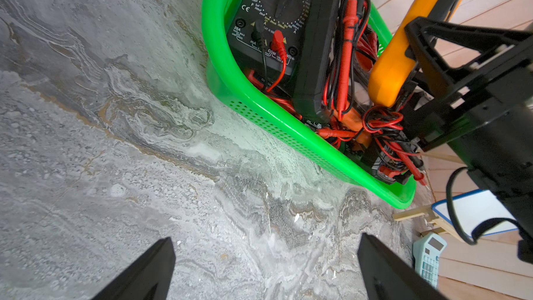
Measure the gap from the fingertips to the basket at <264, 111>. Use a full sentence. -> The gap from the gripper tips to the basket at <264, 111> is around 86 millimeters.
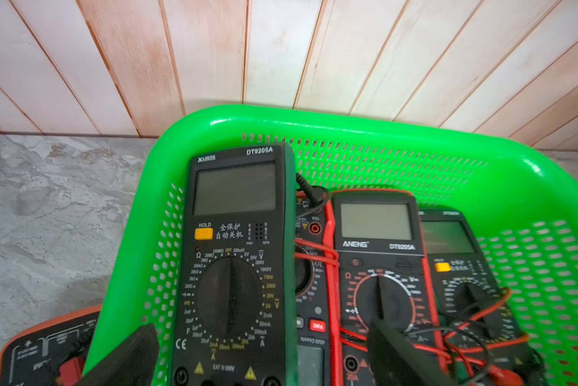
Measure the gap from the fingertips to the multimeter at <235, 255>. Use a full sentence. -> The gap from the gripper tips to the multimeter at <235, 255> is around 56 millimeters.
